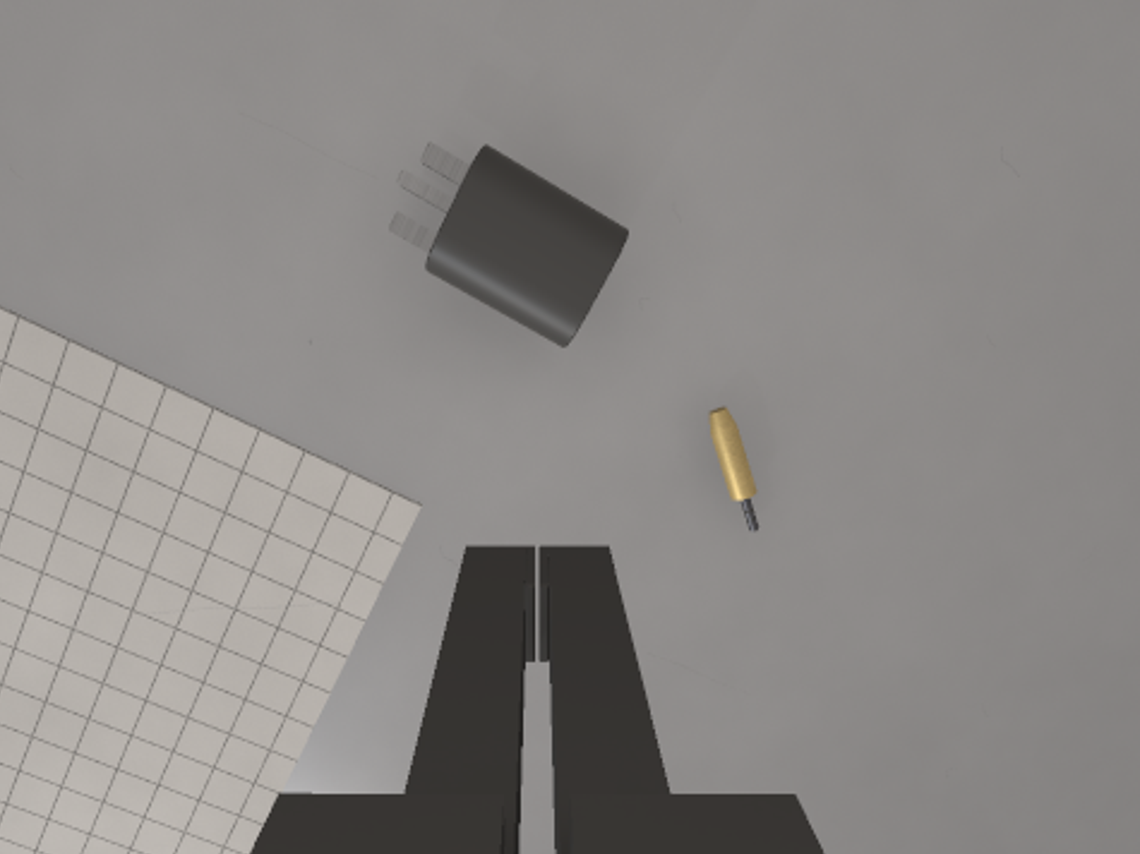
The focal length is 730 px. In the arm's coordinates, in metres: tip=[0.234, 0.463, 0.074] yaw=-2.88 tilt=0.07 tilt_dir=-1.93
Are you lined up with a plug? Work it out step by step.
Plug: at (733, 461)
Spot straight below the gripper: (525, 469)
Error right in the picture ~ 0.072 m
Error up in the picture ~ 0.005 m
Picture right, in the arm's axes = (cos(yaw), sin(yaw)) = (cos(-2.88), sin(-2.88)) = (-0.966, -0.259)
Picture up, in the arm's axes = (-sin(yaw), cos(yaw)) = (0.259, -0.966)
Move = error right * picture right + error up * picture up = 0.072 * (-0.966, -0.259) + 0.005 * (0.259, -0.966) = (-0.068, -0.023) m
Goal = tip + move = (0.234, 0.463) + (-0.068, -0.023) = (0.166, 0.440) m
Length of the move = sqrt((-0.068)**2 + (-0.023)**2) = 0.072 m
Lined up (within 0.02 m)? 0.072 >= 0.02, so no
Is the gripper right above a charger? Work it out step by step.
Charger: at (514, 241)
Spot straight below the gripper: (525, 469)
Error right in the picture ~ -0.003 m
Error up in the picture ~ 0.073 m
Picture right, in the arm's axes = (cos(yaw), sin(yaw)) = (cos(-2.88), sin(-2.88)) = (-0.966, -0.259)
Picture up, in the arm's axes = (-sin(yaw), cos(yaw)) = (0.259, -0.966)
Move = error right * picture right + error up * picture up = -0.003 * (-0.966, -0.259) + 0.073 * (0.259, -0.966) = (0.022, -0.070) m
Goal = tip + move = (0.234, 0.463) + (0.022, -0.070) = (0.256, 0.393) m
Length of the move = sqrt(0.022**2 + (-0.070)**2) = 0.073 m
Lined up (within 0.02 m)? 0.073 >= 0.02, so no
